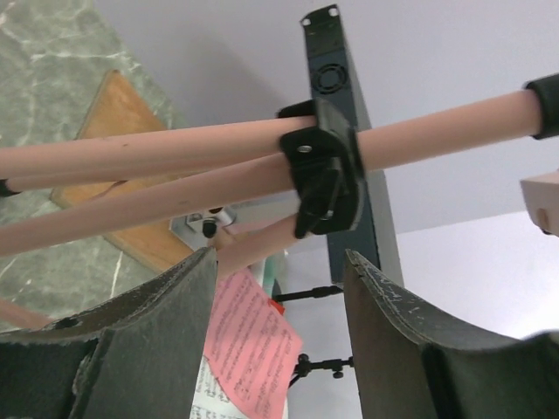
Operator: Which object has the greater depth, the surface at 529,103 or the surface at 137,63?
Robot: The surface at 137,63.
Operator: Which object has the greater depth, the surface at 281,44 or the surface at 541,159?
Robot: The surface at 541,159.
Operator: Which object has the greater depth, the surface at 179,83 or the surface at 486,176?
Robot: The surface at 486,176.
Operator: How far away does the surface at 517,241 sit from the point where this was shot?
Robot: 0.932 m.
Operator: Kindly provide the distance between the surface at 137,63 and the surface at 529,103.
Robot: 0.579 m.
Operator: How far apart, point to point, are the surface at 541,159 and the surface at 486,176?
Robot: 0.110 m.
